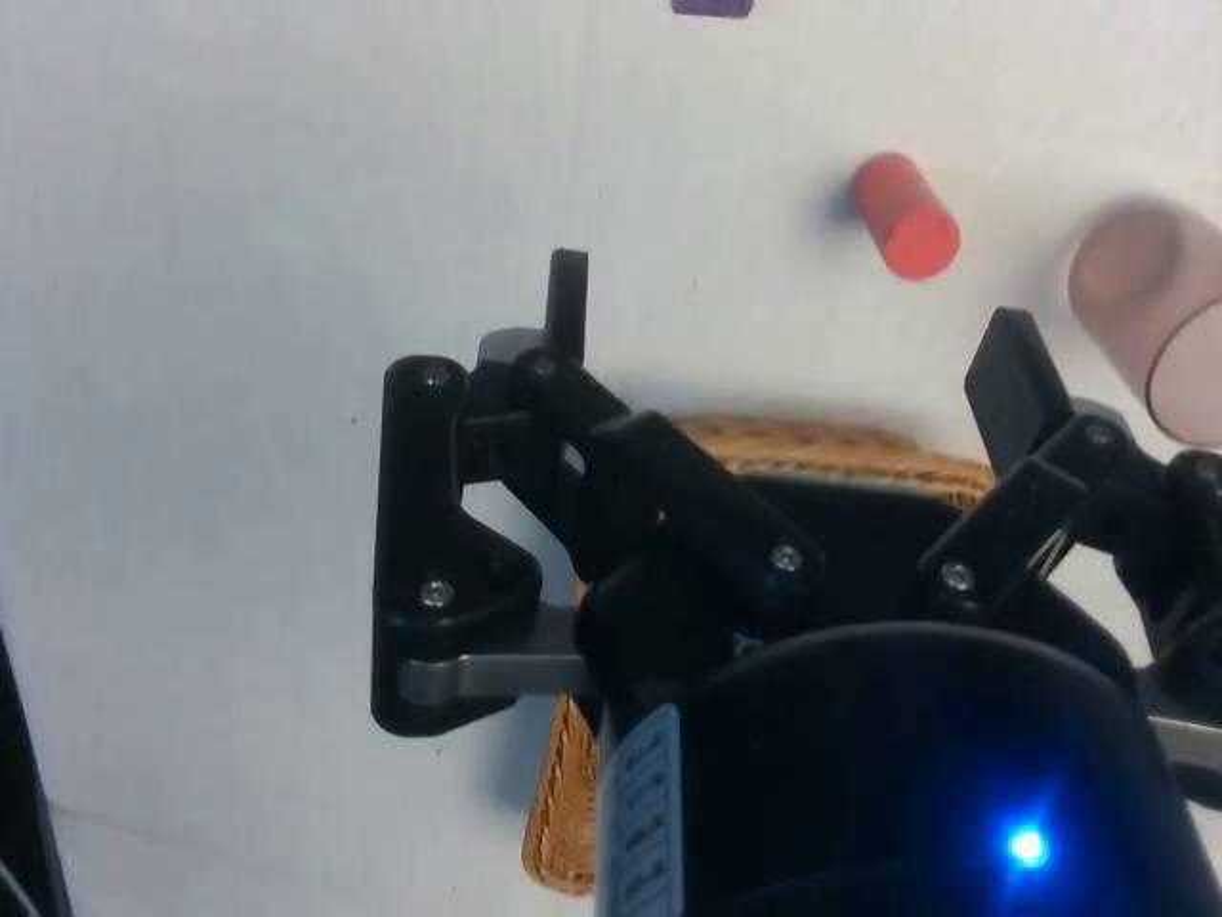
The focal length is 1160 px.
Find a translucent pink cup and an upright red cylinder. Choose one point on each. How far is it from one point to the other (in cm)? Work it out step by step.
Translucent pink cup: at (1146, 287), depth ≈ 47.1 cm
Upright red cylinder: at (902, 214), depth ≈ 43.4 cm
Gap across the image ≈ 10.9 cm
Depth gap = 47.1 − 43.4 = 3.7 cm
Distance = √(gap across the image² + depth gap²) = √(10.9² + 3.7²) = 11.5 cm
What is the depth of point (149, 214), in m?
0.48
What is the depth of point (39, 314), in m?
0.50
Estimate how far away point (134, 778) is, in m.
0.66
